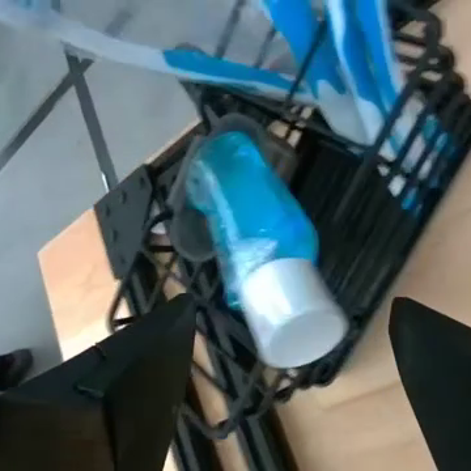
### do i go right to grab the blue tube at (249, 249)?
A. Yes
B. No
B

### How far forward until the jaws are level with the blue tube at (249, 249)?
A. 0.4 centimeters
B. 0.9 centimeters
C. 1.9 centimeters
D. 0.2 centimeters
C

